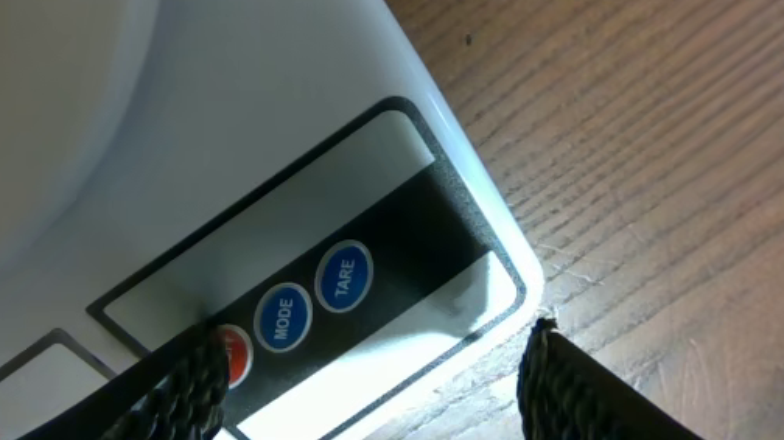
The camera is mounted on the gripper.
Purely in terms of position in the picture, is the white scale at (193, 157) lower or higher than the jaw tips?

higher

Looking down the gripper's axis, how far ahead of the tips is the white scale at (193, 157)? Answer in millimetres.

6

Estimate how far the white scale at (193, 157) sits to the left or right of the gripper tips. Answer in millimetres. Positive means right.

-30

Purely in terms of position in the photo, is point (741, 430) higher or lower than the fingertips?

lower

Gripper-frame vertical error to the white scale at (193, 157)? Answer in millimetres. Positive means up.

39

